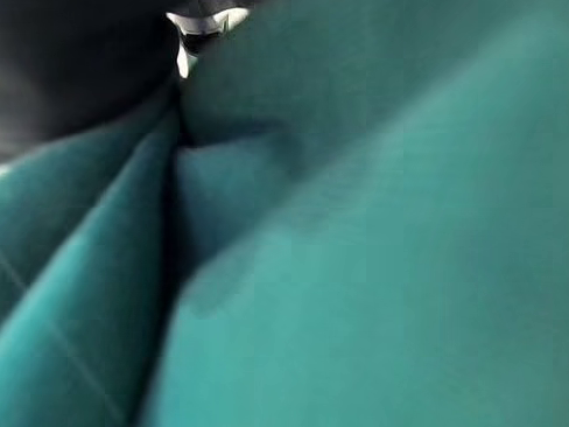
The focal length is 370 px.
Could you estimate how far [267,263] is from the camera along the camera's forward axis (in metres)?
0.06

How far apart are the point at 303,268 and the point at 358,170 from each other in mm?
19

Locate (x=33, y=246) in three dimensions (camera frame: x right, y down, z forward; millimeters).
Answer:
(-46, 6, 63)

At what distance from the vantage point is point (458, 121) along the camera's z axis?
0.194ft

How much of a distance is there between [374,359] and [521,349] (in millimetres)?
17

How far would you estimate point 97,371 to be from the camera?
0.05m

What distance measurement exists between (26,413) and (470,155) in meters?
0.07

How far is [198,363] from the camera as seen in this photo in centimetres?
5.9

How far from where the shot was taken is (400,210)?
0.06 meters

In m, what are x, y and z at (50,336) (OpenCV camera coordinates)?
(-0.035, 0.019, 0.052)

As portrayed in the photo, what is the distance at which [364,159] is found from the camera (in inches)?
2.54

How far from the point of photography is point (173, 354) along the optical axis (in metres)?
0.06

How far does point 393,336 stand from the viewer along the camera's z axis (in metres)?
0.05

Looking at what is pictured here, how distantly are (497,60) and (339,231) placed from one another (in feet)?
0.12

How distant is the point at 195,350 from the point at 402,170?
0.04 metres

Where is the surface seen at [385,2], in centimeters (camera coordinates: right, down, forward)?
(1.9, -3.9, 7.1)

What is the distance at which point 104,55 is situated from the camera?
6.8 centimetres

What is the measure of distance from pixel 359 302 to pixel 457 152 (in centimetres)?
2.6
